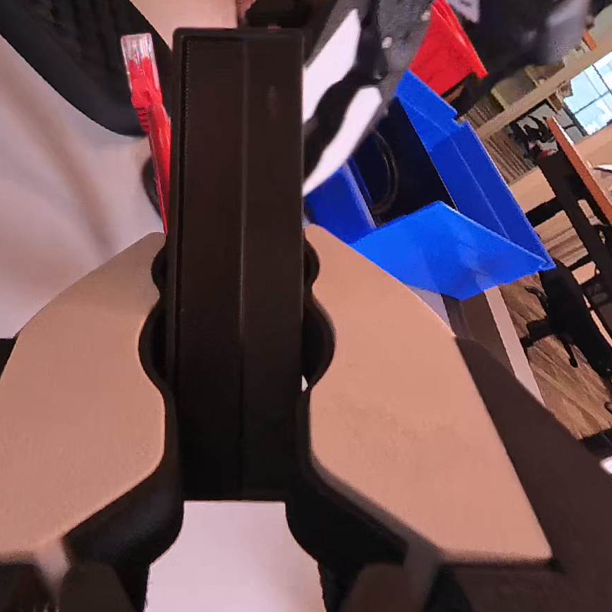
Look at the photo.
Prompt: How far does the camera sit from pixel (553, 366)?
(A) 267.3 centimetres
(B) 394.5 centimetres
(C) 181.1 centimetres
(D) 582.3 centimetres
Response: (B)

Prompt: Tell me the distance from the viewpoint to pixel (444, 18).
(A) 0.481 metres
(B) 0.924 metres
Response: (B)

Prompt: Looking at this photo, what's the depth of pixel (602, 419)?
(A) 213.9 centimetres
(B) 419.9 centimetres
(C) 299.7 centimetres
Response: (B)

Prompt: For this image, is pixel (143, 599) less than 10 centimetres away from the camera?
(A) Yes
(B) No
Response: (B)

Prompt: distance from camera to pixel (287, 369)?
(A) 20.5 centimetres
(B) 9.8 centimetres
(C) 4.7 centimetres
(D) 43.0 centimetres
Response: (B)

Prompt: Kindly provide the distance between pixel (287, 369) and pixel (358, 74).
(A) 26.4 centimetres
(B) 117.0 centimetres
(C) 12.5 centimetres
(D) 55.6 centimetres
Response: (A)

